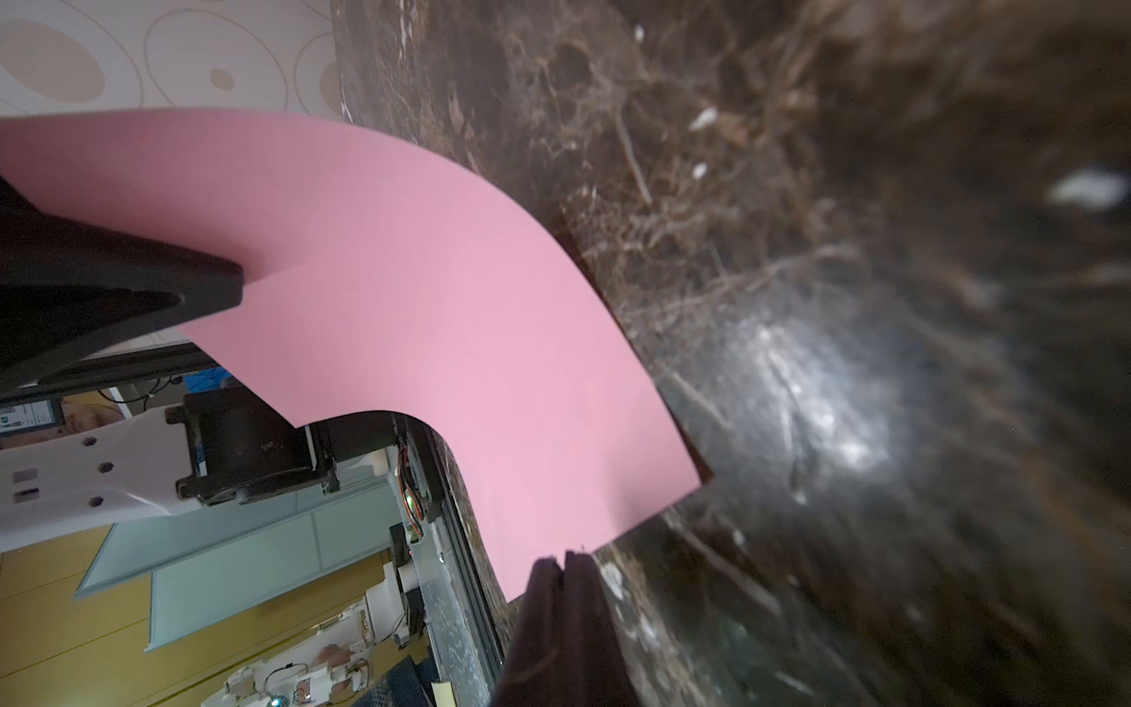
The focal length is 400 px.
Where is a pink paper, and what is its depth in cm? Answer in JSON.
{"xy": [418, 305], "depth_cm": 14.2}
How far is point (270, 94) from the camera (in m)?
0.402
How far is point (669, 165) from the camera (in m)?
0.065
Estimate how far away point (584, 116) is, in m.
0.081
